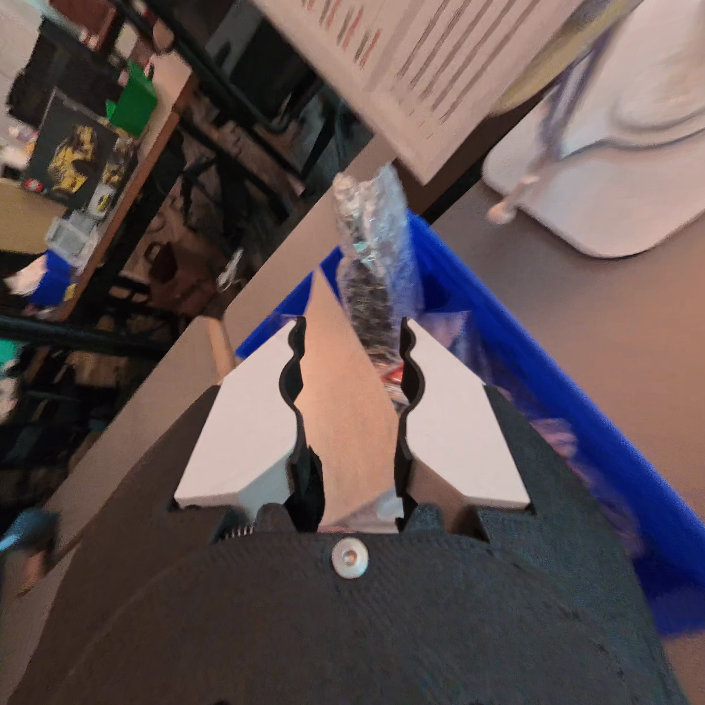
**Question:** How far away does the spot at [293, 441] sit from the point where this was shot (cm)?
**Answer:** Approx. 7.4 centimetres

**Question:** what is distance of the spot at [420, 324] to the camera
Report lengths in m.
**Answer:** Approx. 0.242 metres

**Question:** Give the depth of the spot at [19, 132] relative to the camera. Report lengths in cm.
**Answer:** Approx. 263.0 centimetres

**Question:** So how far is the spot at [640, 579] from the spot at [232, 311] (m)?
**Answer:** Approx. 0.536 metres

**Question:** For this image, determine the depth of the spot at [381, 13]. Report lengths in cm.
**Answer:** Approx. 11.8 centimetres

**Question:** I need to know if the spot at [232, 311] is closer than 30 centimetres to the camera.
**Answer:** No

